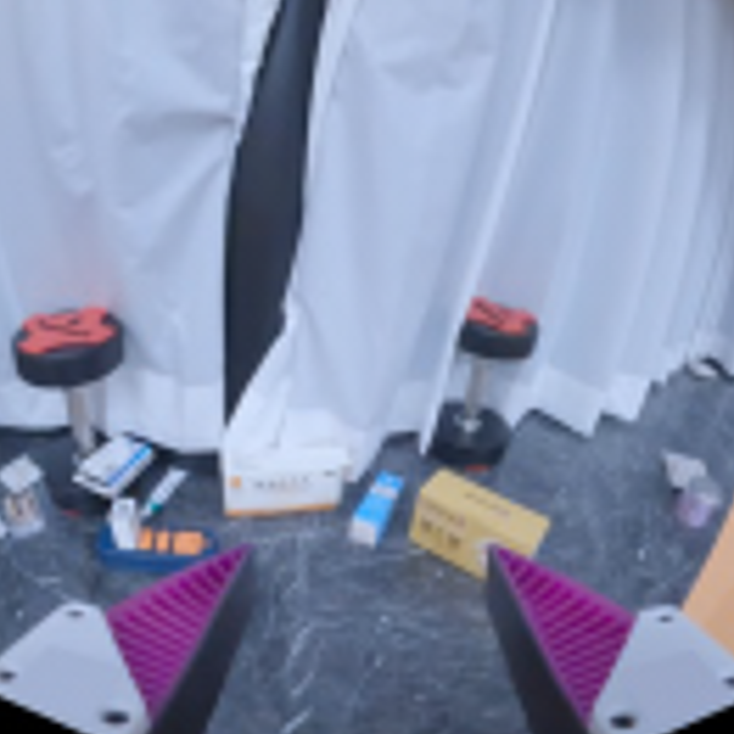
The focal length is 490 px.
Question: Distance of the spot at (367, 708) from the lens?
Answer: 42.6 centimetres

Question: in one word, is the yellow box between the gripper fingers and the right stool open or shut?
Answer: shut

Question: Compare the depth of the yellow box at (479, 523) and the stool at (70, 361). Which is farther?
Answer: the yellow box

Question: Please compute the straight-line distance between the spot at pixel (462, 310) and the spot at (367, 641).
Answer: 48.2 centimetres

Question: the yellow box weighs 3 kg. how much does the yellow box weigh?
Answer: the yellow box weighs 3 kg.

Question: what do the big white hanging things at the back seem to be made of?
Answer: fabric

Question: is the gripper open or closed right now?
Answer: it's open

